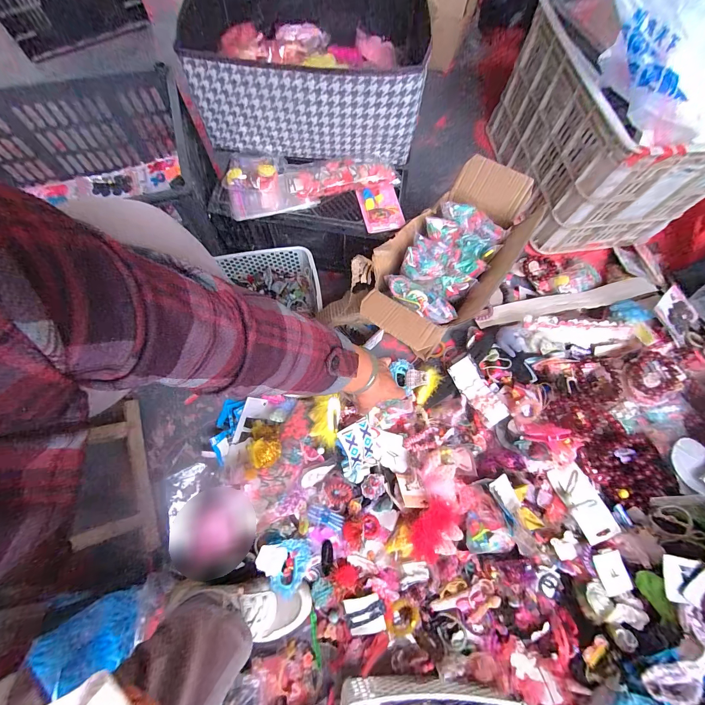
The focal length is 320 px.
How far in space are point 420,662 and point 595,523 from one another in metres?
0.392

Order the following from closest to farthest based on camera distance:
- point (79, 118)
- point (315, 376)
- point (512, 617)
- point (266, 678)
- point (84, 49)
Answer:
point (315, 376) → point (266, 678) → point (512, 617) → point (79, 118) → point (84, 49)

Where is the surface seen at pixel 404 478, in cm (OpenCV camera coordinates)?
(9.6, 23.2, 58.2)

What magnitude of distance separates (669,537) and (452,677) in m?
0.444

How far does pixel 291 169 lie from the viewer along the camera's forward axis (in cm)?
65.2

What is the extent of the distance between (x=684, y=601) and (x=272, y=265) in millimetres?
937

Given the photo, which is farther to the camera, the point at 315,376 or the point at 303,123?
the point at 303,123

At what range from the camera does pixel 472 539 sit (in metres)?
0.546

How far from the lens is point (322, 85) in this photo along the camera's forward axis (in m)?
0.510

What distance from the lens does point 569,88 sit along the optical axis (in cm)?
67.4

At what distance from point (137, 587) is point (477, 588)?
1.935 feet

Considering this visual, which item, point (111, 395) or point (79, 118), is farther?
point (79, 118)

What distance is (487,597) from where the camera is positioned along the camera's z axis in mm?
545

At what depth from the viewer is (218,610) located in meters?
0.471

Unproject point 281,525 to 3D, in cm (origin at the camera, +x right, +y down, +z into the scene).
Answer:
(-12.8, 31.1, 57.2)

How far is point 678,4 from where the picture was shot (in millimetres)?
524

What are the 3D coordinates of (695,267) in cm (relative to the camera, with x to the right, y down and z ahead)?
(82.8, -20.4, 76.7)

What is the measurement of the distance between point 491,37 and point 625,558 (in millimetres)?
1426

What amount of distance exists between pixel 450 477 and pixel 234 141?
0.773 metres

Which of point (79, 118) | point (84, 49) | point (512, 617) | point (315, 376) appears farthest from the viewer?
point (84, 49)

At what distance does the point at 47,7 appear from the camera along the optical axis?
100.6 cm

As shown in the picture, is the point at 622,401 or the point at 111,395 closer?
the point at 111,395

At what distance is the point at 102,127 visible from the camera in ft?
2.312
